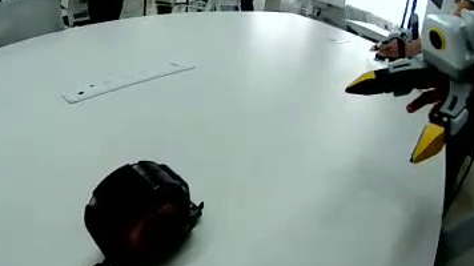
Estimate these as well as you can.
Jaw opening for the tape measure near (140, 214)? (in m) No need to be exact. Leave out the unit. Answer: 0.09
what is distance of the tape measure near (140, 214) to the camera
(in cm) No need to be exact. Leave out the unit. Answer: 21
